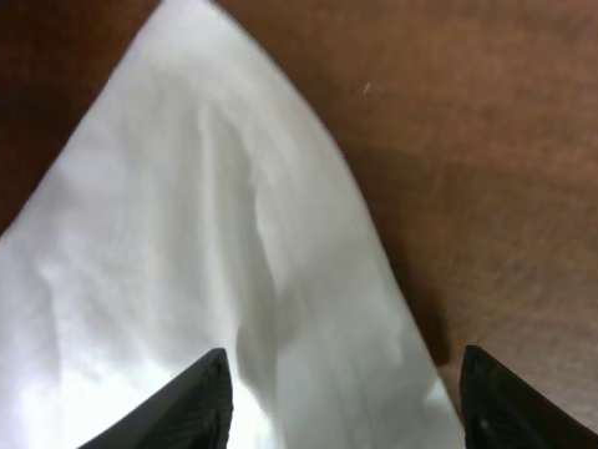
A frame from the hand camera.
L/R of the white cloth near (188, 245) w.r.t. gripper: left
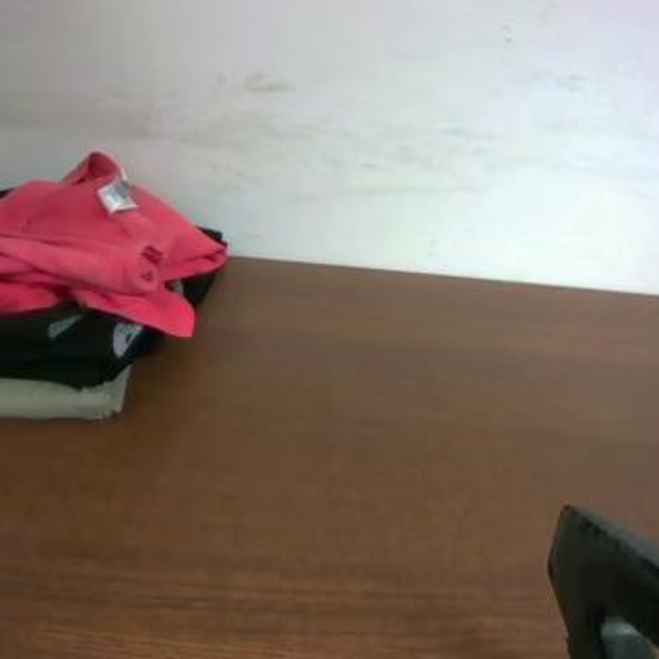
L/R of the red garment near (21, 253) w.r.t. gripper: left
